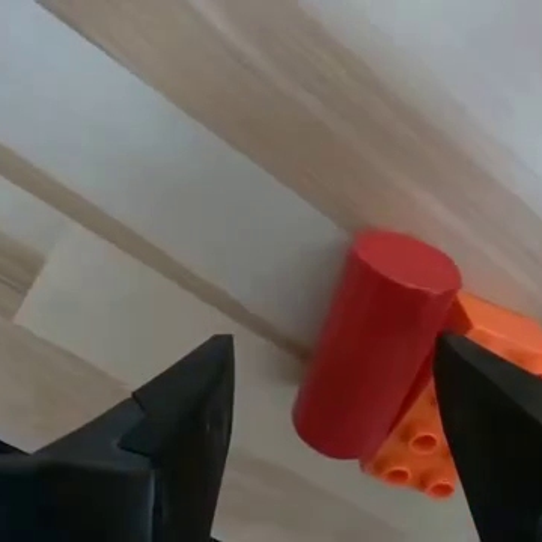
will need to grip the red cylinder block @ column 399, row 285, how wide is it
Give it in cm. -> 2.8
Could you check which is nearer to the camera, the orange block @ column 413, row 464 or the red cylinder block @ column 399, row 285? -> red cylinder block
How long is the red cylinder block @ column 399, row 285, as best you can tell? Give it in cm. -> 6.6
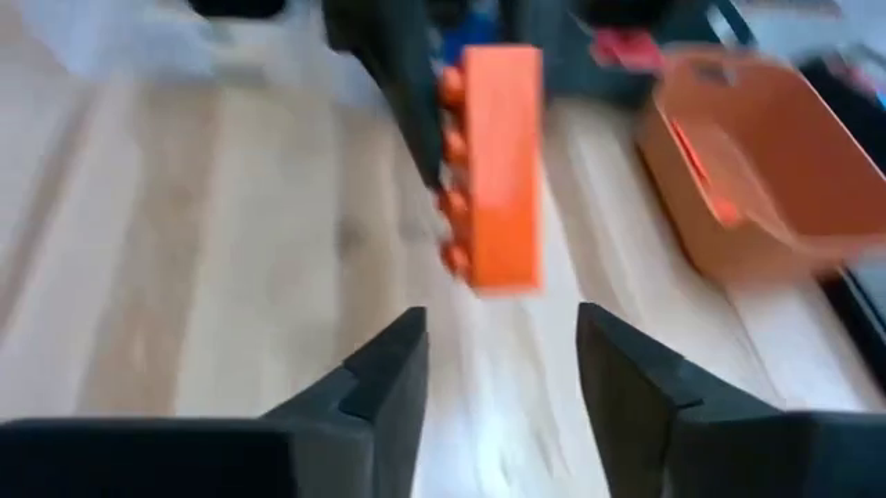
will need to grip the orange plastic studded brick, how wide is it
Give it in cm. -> 2.5
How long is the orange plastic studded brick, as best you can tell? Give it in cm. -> 6.6
